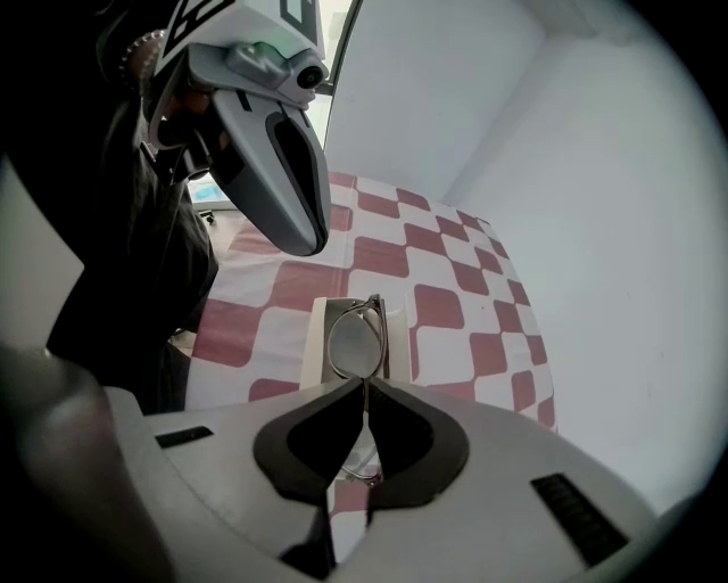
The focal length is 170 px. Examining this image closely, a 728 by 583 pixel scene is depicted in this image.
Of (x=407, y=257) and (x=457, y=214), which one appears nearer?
(x=407, y=257)

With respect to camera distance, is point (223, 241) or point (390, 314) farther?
point (223, 241)

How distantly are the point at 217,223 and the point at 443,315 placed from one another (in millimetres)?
1600

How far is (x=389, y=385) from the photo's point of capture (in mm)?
96

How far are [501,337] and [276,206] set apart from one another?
1.136 ft

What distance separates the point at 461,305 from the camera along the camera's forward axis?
0.25 m

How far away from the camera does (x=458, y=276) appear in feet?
0.93

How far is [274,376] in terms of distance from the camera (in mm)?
143

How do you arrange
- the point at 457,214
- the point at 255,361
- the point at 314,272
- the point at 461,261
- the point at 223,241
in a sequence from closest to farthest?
the point at 255,361, the point at 314,272, the point at 461,261, the point at 457,214, the point at 223,241

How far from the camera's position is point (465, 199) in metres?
1.11

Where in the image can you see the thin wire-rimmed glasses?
(354, 341)

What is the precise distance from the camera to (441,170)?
1115 mm

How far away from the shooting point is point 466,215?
0.42 m

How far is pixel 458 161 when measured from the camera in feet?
3.40

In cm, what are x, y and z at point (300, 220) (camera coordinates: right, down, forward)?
(-3.5, -3.9, 8.6)

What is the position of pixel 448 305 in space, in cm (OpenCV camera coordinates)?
(12.5, 2.1, 24.2)

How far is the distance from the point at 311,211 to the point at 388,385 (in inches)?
4.53

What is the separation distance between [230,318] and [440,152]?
1496mm
